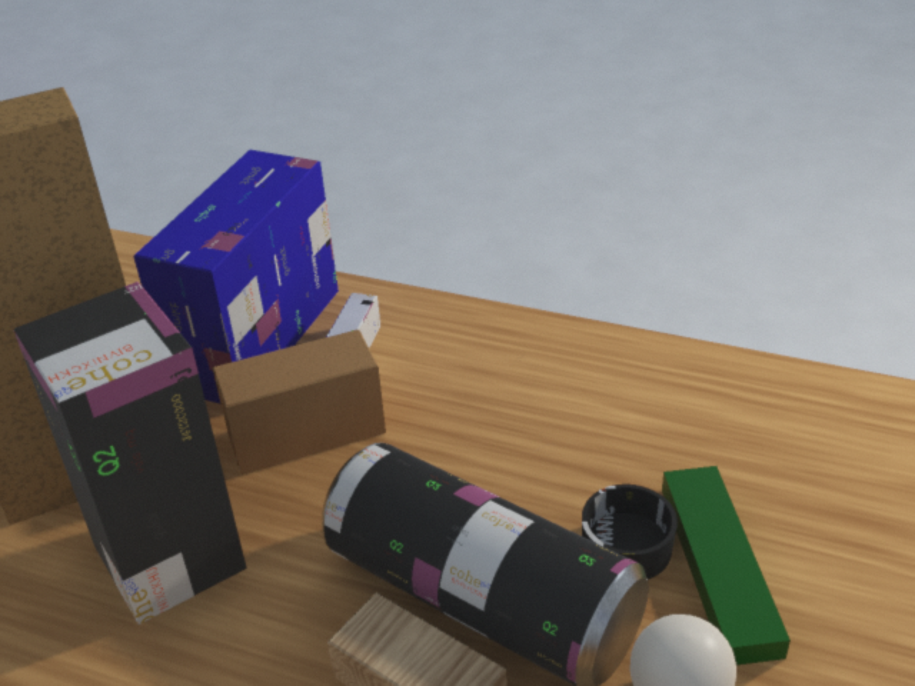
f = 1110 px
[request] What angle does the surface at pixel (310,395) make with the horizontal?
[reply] Around 90 deg
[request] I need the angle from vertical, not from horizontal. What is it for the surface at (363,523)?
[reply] Around 35 deg
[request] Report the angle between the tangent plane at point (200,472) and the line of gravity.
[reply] Around 0 deg
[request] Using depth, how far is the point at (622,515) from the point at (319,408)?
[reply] Around 15 cm
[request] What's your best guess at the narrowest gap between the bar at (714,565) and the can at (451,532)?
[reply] Around 3 cm
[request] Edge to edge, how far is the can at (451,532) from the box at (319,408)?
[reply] Around 5 cm
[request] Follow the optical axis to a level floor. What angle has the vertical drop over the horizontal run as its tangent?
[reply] Around 39 deg
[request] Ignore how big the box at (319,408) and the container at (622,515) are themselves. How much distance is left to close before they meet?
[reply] Around 12 cm
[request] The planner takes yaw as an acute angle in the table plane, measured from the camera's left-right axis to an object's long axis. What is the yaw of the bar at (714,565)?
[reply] Around 83 deg
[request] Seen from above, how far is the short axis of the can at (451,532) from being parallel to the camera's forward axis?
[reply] Around 35 deg
